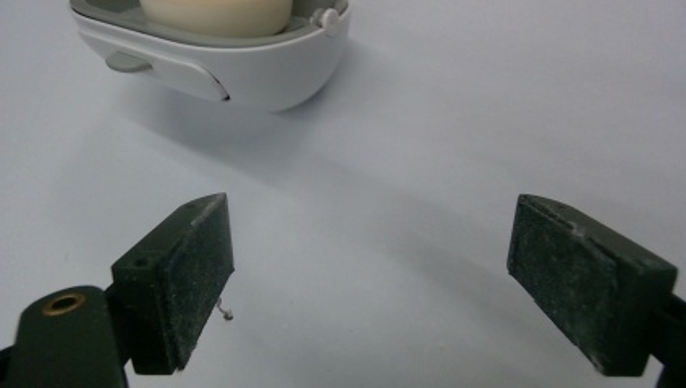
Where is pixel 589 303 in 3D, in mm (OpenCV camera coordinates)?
(49, 22, 69)

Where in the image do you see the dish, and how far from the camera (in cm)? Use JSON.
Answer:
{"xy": [243, 68], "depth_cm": 13.8}

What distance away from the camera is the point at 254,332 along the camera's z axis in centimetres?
14.6

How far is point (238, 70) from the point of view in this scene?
0.138 m

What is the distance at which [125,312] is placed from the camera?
2.48 inches

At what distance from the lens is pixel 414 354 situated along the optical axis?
0.129m

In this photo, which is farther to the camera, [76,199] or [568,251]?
[76,199]

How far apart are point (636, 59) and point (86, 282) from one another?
27.6 centimetres

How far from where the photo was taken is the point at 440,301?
134mm

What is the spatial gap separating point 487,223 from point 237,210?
0.113 meters

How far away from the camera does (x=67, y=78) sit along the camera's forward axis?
0.799ft

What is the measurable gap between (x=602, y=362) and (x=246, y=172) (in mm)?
153

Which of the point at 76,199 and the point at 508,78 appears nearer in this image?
the point at 508,78

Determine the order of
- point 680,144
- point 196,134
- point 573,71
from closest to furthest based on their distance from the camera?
point 680,144 < point 573,71 < point 196,134

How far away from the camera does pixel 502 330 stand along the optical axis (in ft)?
0.412

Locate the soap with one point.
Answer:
[217, 13]

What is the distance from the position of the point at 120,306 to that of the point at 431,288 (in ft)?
0.347

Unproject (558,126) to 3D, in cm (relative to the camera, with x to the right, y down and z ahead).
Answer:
(9.2, -2.8, 14.8)

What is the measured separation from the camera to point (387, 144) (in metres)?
0.164
